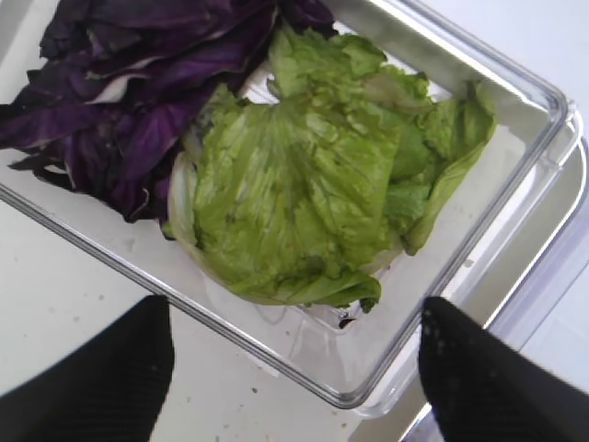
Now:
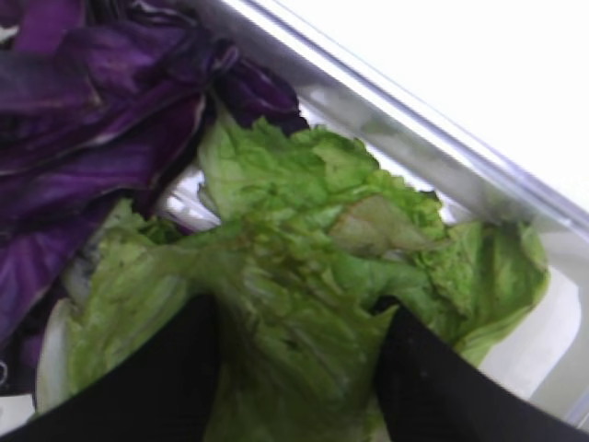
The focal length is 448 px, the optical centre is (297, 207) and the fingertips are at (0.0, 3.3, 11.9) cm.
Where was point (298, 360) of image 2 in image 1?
[341, 171]
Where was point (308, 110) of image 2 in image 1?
[339, 25]
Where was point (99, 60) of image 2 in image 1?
out of view
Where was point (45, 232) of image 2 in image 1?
[173, 104]
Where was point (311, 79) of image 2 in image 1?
[342, 2]
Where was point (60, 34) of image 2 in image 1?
out of view
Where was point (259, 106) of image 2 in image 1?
[307, 20]
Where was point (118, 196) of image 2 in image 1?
[218, 81]
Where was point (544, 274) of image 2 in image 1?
[492, 118]
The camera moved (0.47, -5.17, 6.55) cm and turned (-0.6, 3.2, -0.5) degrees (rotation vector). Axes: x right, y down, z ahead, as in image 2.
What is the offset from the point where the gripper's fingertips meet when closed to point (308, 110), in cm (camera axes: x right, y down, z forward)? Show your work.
Same point in image 1: (339, 25)
Lens distortion: small
Without the rotation = (339, 25) rotated by (0.6, -3.2, 0.5) degrees = (316, 20)
Shift in y = 20 − 110 = -90 px
Pixels from centre = 20 − 207 = -187 px
Depth = (focal length × move down − pixels from centre × move ahead) ÷ shift = (448 × (-5.17) − (-187) × 6.55) ÷ (-90) = (-2316.16 − (-1224.85)) ÷ (-90) = -1091.31 ÷ (-90) = 12.1 cm
Right of the camera = (x − centre x) × depth ÷ focal length = (308 − 297) × 12.1 ÷ 448 = 0.3 cm
Down from the camera = (y − centre y) × depth ÷ focal length = (110 − 207) × 12.1 ÷ 448 = -2.6 cm
Offset = (right, down, depth) − fingertips = (0.3, -2.6, 12.1) − (0.0, 3.3, 11.9) = (0.3, -5.9, 0.2) cm
Between the fingers? no
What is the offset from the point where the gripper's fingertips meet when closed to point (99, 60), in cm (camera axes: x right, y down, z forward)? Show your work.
Same point in image 1: out of view, so can't triangulate
Depth ≈ 11.1 cm
Right of the camera = (x − centre x) × depth ÷ focal length = (99 − 297) × 11.1 ÷ 448 = -4.9 cm
Down from the camera = (y − centre y) × depth ÷ focal length = (60 − 207) × 11.1 ÷ 448 = -3.6 cm
Offset = (right, down, depth) − fingertips = (-4.9, -3.6, 11.1) − (0.0, 3.3, 11.9) = (-4.9, -6.9, -0.8) cm
Between the fingers? no
